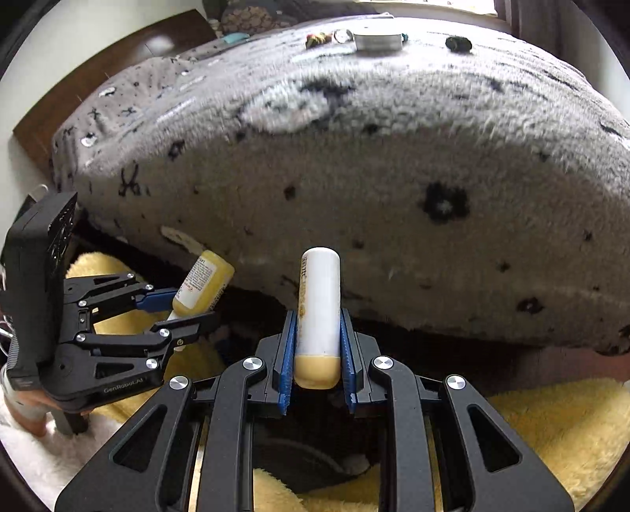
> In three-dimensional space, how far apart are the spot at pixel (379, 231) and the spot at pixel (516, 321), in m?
That's roughly 0.155 m.
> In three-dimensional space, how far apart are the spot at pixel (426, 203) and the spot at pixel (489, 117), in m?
That's roughly 0.074 m.
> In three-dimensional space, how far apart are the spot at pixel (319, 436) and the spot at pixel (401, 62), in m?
That's roughly 0.576 m.
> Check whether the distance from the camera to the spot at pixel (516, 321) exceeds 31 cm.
No.
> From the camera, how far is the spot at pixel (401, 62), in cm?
Roughly 16.2 cm from the viewpoint.
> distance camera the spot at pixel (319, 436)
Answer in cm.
It's 37.8 cm away.
